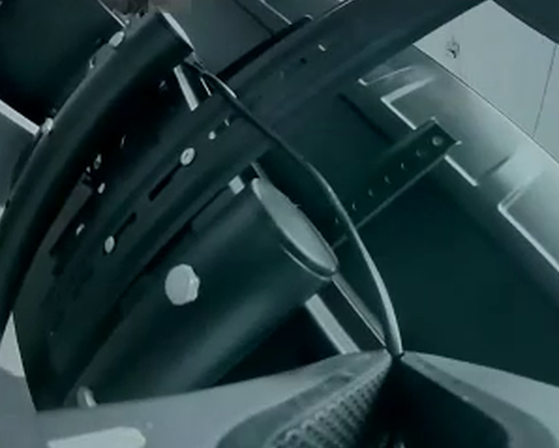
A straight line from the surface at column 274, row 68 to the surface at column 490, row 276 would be 231mm long.
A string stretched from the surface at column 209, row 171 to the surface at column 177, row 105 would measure 100mm.
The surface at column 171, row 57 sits 243mm from the camera.
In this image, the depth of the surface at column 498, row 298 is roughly 175mm.
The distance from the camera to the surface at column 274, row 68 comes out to 182mm.
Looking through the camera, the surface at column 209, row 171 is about 185mm away.
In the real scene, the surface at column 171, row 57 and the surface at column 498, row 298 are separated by 350mm, point to point.
